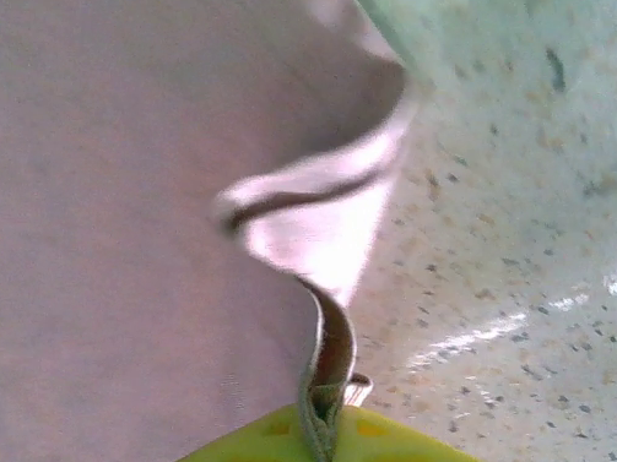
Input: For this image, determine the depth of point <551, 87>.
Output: Approximately 9.3 cm
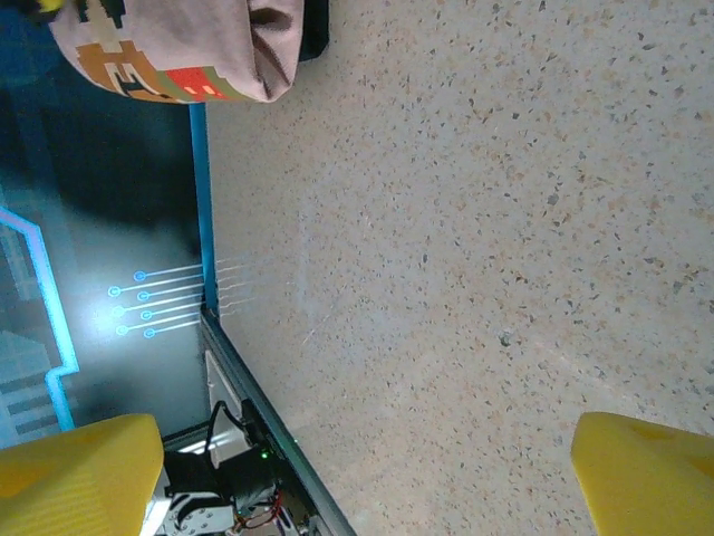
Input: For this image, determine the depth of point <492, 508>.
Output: Approximately 24.2 cm
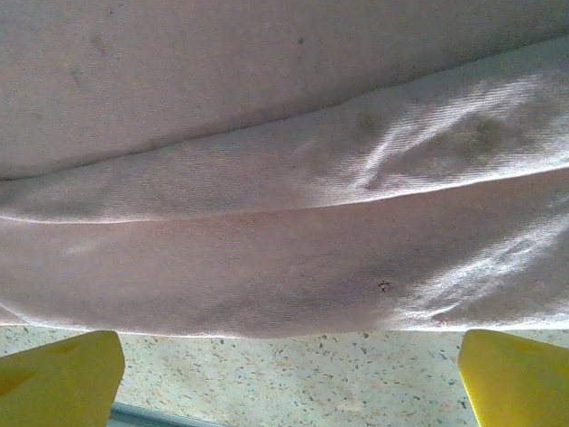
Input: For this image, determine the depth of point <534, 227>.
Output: Approximately 12.5 cm
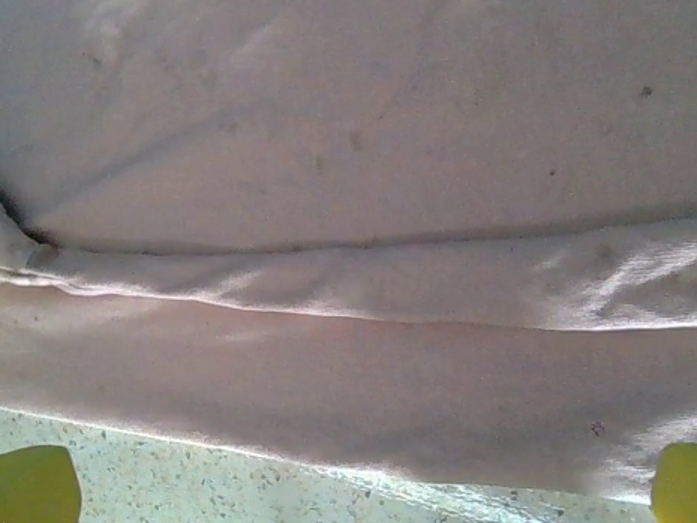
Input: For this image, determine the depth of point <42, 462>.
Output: Approximately 8.6 cm
